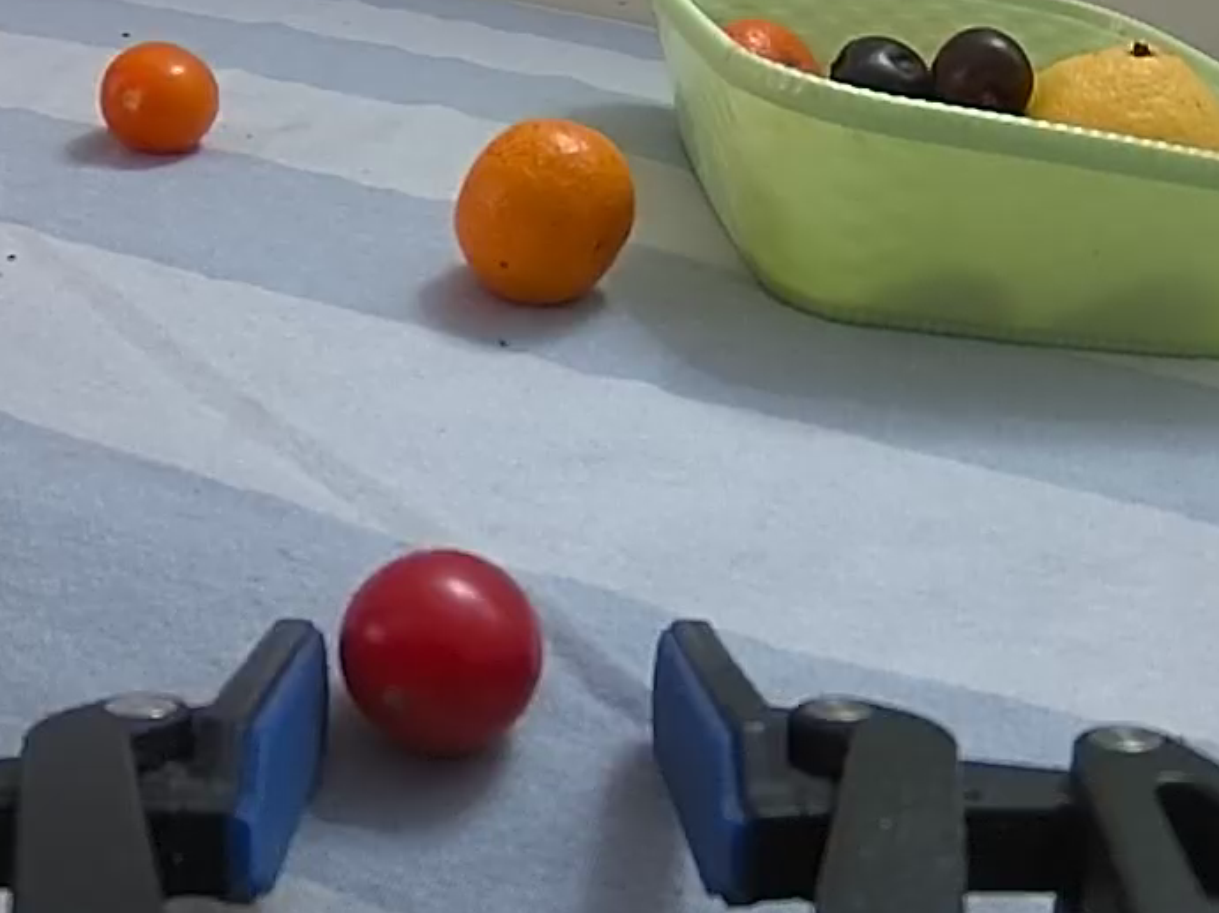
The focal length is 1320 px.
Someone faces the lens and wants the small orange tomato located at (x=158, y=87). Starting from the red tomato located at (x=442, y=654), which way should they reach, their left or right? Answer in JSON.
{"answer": "right"}
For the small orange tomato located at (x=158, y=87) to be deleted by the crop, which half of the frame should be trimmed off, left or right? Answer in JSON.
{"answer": "left"}
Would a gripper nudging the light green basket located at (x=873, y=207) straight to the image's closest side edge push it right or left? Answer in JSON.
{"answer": "right"}
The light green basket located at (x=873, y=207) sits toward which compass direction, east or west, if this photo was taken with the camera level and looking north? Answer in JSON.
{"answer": "east"}
